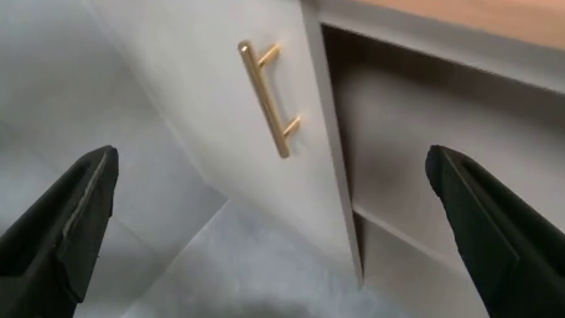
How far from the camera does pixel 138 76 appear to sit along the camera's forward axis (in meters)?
0.683

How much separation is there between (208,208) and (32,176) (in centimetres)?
45.7

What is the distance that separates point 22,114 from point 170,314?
57.5cm

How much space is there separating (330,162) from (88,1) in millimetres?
431

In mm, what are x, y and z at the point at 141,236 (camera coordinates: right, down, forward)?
(-317, 176, 885)

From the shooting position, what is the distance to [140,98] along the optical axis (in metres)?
0.727

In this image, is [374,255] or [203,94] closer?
[203,94]

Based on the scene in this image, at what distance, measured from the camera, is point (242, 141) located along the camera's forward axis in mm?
566

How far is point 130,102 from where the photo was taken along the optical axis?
2.341 feet

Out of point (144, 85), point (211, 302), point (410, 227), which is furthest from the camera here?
point (211, 302)

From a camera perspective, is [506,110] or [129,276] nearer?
[506,110]

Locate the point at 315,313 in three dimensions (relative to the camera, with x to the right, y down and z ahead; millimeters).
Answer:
(67, 327, 861)

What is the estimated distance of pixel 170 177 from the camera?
2.861 ft

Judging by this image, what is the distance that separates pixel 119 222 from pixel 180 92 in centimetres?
37.7

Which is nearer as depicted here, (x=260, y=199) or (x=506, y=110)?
(x=506, y=110)

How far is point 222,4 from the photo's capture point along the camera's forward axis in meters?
0.339

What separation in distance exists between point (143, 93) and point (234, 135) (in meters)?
0.257

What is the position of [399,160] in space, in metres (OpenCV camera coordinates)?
(0.153, 0.002, 0.557)

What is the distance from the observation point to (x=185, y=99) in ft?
1.968

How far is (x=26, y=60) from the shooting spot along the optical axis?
550 millimetres

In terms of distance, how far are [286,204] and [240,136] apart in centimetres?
15.7

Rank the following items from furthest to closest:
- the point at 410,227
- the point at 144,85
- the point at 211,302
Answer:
the point at 211,302
the point at 144,85
the point at 410,227

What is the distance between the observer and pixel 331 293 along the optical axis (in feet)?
2.875
